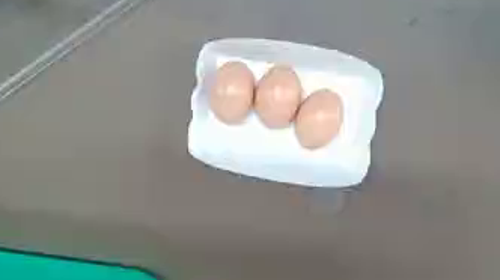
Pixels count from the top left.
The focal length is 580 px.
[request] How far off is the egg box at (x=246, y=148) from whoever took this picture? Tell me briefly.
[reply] About 55.8 cm from the camera.
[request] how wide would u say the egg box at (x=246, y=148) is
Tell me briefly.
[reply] Around 17.5 cm, I'd say.
